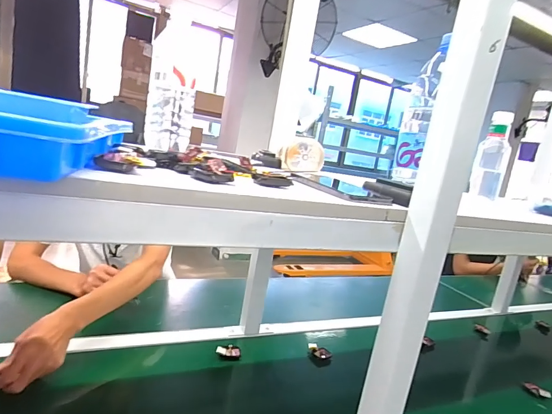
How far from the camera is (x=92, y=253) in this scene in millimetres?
1046

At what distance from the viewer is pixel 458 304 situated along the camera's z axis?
4.451 ft

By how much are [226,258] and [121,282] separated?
2.116 m

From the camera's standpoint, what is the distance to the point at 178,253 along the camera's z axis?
2792 mm

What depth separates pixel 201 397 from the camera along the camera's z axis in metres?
1.094

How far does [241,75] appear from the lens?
262.3cm

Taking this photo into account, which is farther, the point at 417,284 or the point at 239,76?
the point at 239,76

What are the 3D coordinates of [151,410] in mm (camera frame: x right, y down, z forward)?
(-362, 592, 1063)

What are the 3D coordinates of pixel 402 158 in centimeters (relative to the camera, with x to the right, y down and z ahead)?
(18.7, -7.2, 53.9)

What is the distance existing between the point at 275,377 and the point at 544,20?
1.405m

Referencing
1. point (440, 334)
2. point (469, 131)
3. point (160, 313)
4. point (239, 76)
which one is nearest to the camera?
point (469, 131)

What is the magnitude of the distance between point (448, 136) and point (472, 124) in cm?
2.6

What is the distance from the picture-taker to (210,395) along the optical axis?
1098mm

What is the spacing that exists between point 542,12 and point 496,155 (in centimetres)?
80.8

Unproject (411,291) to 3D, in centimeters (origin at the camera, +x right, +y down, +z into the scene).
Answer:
(16.2, 10.1, 43.6)

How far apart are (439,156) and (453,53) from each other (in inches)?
4.54

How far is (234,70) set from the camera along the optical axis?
2.778m

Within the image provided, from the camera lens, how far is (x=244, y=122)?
2595 millimetres

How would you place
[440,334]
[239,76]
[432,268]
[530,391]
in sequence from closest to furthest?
[432,268] → [530,391] → [440,334] → [239,76]

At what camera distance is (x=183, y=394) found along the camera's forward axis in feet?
3.569

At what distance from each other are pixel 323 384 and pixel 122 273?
0.507m

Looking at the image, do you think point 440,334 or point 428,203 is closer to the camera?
point 428,203
